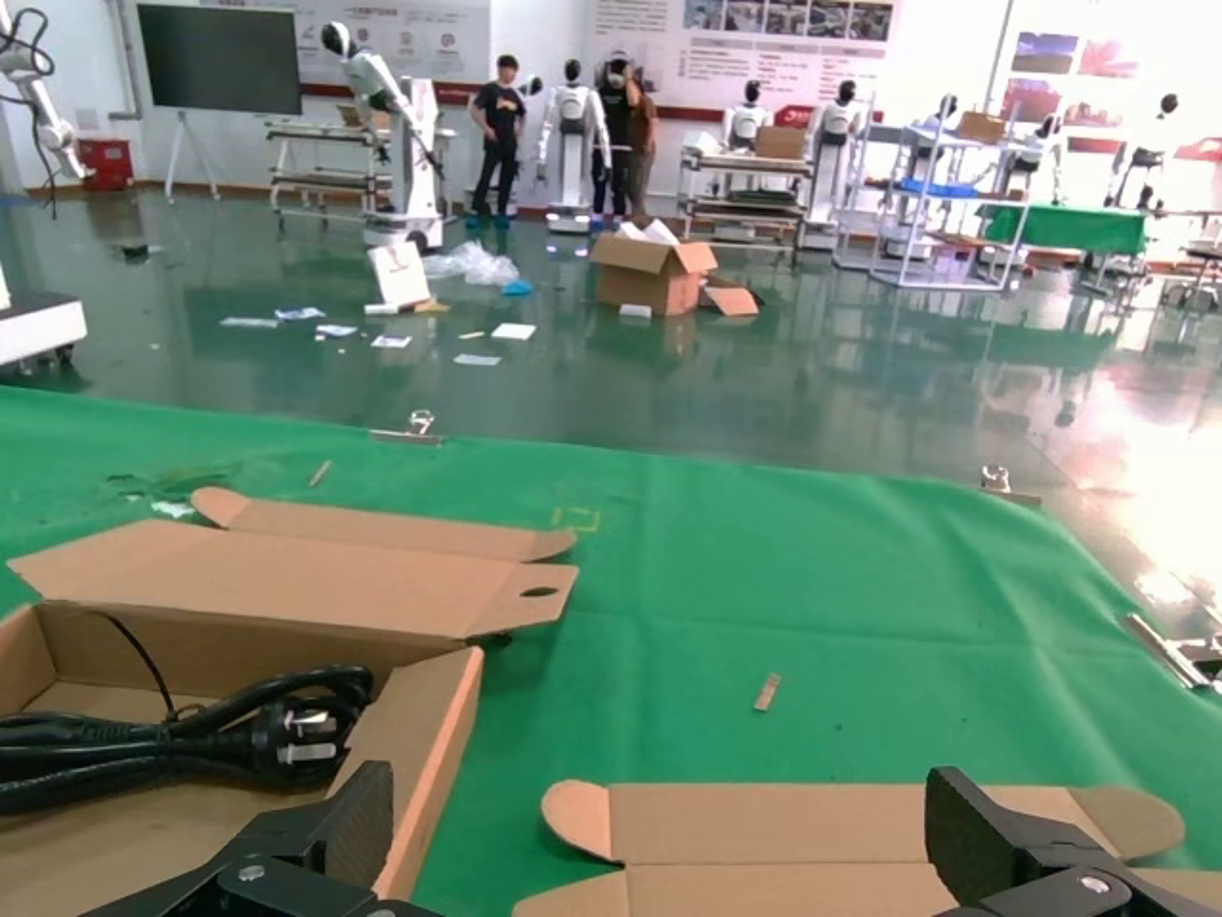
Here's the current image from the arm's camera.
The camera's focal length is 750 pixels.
The estimated depth of the box at (x=642, y=272) from the camera is 4.09 meters.
The length of the box at (x=642, y=272) is about 0.57 meters.
The true width of the box at (x=642, y=272) is 0.33 meters.
